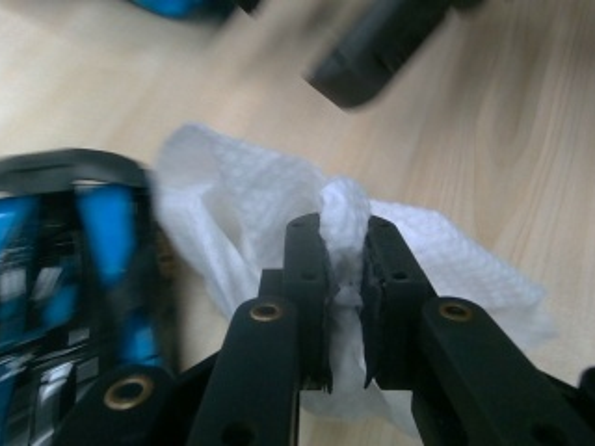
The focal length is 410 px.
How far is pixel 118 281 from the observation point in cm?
11.5

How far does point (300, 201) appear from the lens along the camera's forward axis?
0.315 feet

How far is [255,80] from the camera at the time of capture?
0.19 metres

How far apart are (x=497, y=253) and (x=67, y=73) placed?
202 millimetres

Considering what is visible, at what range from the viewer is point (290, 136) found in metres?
0.17

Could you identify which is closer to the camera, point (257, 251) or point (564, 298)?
point (257, 251)

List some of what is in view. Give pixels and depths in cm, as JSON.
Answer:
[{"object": "crumpled white wipe", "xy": [463, 270], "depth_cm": 10.6}, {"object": "car", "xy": [25, 279], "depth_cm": 11.2}]

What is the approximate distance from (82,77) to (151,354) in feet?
0.46

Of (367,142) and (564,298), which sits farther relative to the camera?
(367,142)

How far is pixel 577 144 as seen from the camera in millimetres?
181

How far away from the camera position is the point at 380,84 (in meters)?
0.12

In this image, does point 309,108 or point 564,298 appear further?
point 309,108

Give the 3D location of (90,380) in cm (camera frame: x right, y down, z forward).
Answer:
(-5.1, 3.9, 9.9)

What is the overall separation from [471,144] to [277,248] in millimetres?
124

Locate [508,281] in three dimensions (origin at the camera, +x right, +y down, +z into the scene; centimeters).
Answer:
(5.8, 1.6, 10.9)

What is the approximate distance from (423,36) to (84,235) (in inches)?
4.59

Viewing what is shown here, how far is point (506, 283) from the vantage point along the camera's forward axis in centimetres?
10.9

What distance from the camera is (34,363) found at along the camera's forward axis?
9.9 centimetres
